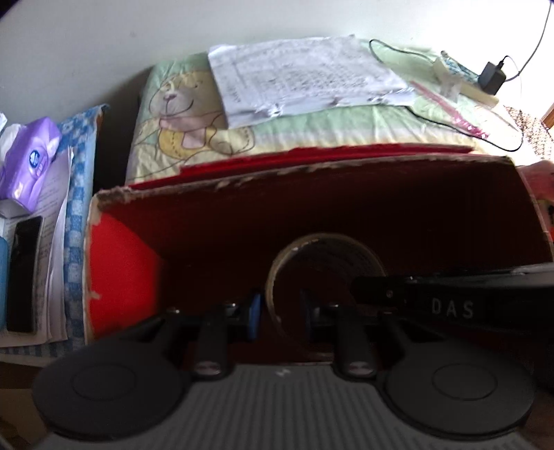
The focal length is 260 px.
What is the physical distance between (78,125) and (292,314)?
1.462 feet

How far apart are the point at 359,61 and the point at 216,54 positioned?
240 mm

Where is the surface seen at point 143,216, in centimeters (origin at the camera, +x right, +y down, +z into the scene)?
(-7.8, -0.7, 12.6)

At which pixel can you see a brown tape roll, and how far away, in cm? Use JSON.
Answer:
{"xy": [329, 242], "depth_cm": 16.2}

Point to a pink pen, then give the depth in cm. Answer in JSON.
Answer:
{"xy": [445, 105], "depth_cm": 35.3}

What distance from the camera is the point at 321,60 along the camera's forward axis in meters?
0.35

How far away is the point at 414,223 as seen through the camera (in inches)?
8.89

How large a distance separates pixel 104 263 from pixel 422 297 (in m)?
0.14

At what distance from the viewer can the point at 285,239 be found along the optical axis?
198mm

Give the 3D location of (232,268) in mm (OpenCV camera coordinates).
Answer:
(-45, 33, 219)

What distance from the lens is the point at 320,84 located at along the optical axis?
1.007 ft

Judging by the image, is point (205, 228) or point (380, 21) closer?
point (205, 228)

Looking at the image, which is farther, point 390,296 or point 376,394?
point 390,296

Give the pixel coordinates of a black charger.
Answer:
[489, 80]

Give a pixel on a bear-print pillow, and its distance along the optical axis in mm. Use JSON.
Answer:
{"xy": [194, 114], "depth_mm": 296}

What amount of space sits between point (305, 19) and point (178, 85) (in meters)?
0.27

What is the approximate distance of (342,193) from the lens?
147 mm

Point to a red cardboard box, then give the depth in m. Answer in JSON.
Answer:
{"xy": [311, 207], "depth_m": 0.157}

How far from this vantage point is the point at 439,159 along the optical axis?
0.424 feet

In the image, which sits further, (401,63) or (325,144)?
(401,63)

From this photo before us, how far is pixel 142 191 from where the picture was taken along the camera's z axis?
0.350 feet

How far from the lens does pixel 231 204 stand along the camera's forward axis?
0.13 meters

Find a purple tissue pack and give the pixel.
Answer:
[31, 155]
